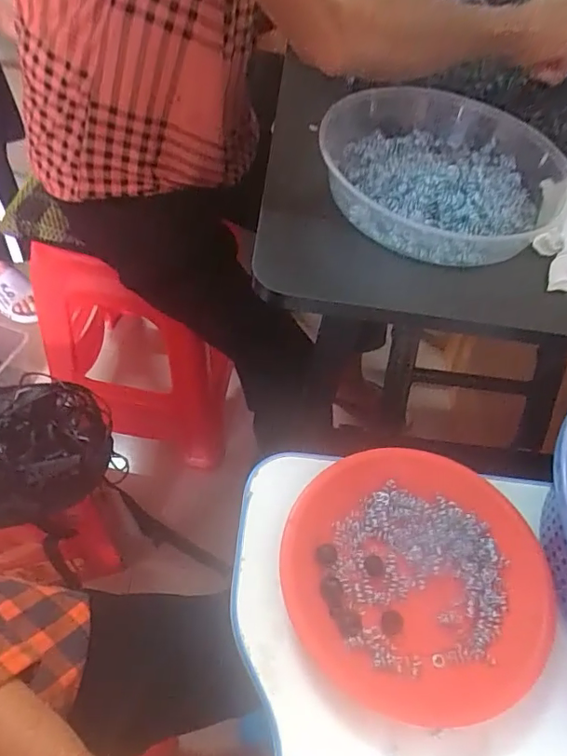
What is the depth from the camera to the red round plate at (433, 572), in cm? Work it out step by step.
Opposite edges: (419, 450), (419, 729)
Actual span across the view ≈ 20.3 cm
Span in pixels = 729 − 450 = 279 px
Focal length ≈ 520 px
Depth = focal length × actual span ÷ span in pixels = 520 × 20.3 ÷ 279 = 37.8 cm
